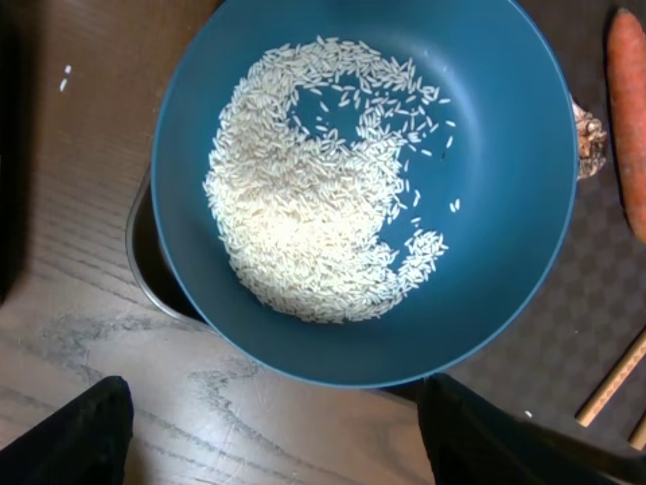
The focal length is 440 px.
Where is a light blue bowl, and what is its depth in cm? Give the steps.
Pixel: (475, 45)
Endpoints: (152, 193), (573, 193)
Span in the image = 573 − 152 = 421 px
Actual span ≈ 19.8 cm
Distance from the camera = focal length × actual span ÷ span in the image = 440 × 19.8 ÷ 421 = 20.7 cm
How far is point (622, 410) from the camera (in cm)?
29.5
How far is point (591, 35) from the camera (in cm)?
24.8
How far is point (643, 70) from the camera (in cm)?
23.7
